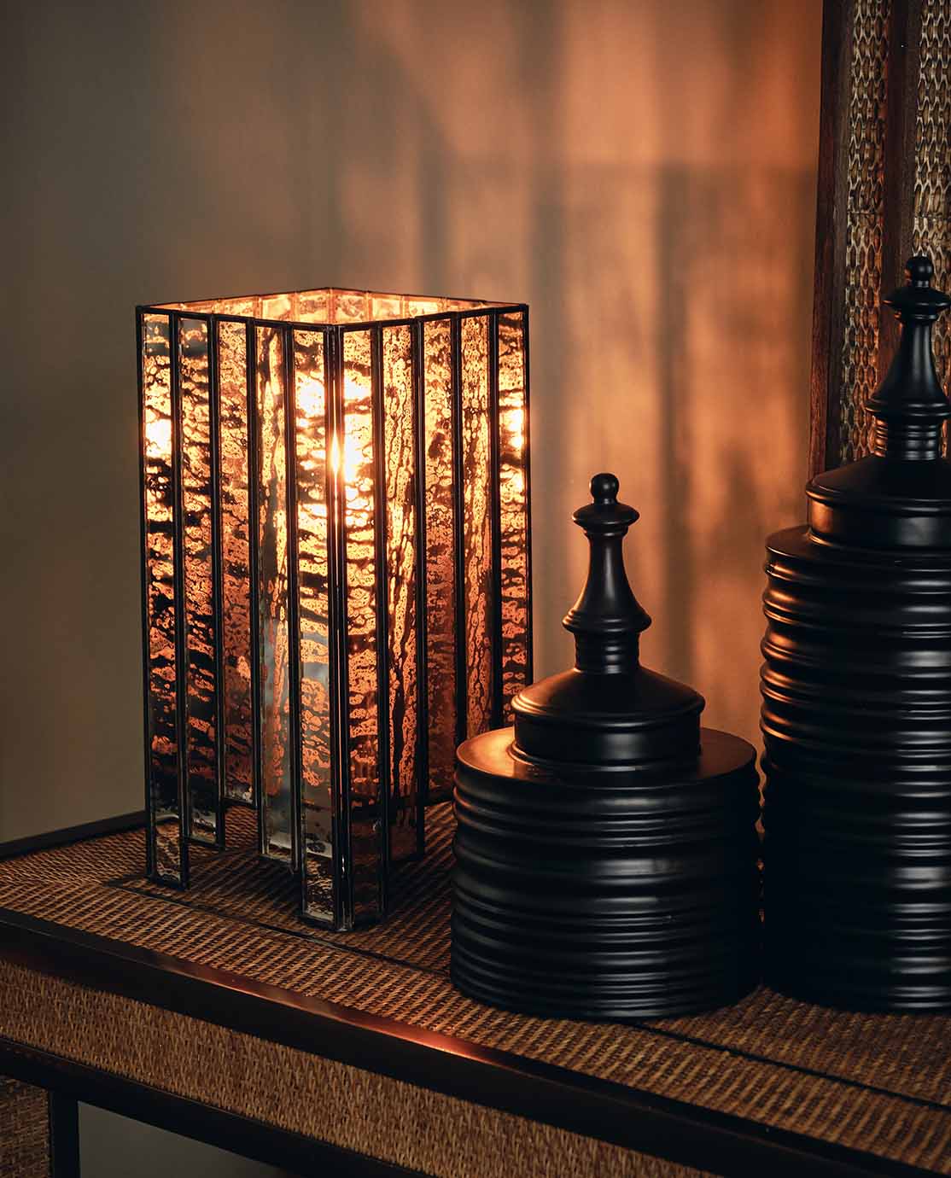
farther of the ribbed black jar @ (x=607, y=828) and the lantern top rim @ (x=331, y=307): the lantern top rim
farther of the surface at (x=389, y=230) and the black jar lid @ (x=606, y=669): the surface at (x=389, y=230)
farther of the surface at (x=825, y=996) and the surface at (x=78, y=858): the surface at (x=78, y=858)
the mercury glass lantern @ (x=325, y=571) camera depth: 4.8 ft
